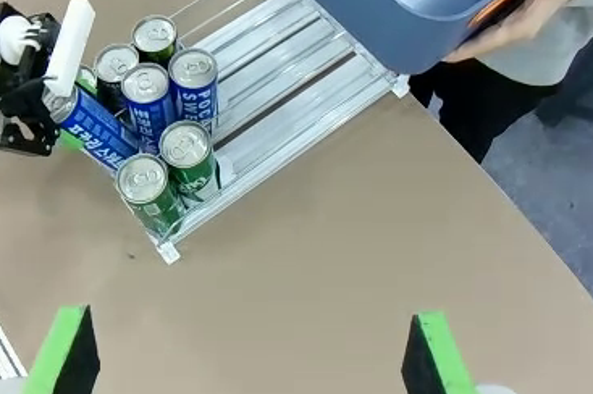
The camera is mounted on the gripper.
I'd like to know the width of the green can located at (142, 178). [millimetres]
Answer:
Roughly 44 mm.
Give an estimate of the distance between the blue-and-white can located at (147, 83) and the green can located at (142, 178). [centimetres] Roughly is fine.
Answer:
Just about 11 cm.
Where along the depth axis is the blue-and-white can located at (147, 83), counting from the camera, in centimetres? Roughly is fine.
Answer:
Somewhere near 60 cm.
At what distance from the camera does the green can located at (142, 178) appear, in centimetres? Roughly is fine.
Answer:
Around 56 cm.
